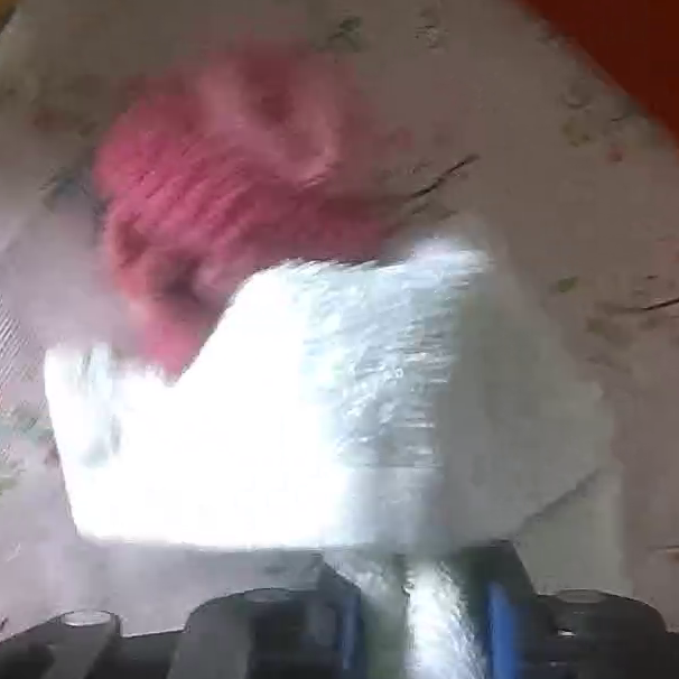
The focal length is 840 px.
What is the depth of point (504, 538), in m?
0.129
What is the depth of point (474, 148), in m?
0.226
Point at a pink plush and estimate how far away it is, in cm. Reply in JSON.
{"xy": [236, 169], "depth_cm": 14.0}
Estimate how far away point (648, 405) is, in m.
0.233
